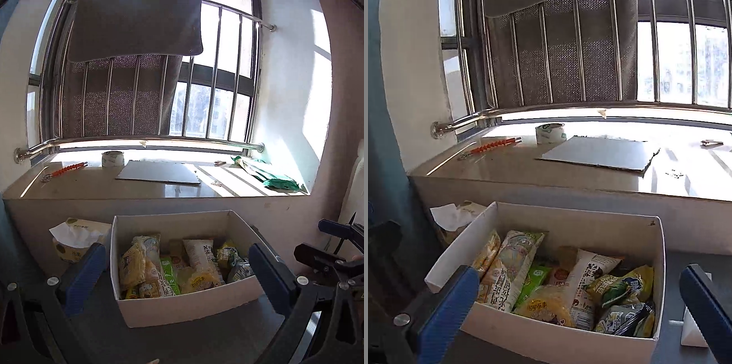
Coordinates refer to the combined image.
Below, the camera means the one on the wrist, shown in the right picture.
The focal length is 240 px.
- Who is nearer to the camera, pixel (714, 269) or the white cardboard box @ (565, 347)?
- the white cardboard box @ (565, 347)
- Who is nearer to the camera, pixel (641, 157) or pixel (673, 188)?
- pixel (673, 188)
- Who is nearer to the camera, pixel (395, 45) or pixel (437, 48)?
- pixel (395, 45)
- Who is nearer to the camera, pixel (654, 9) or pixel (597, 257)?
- pixel (597, 257)
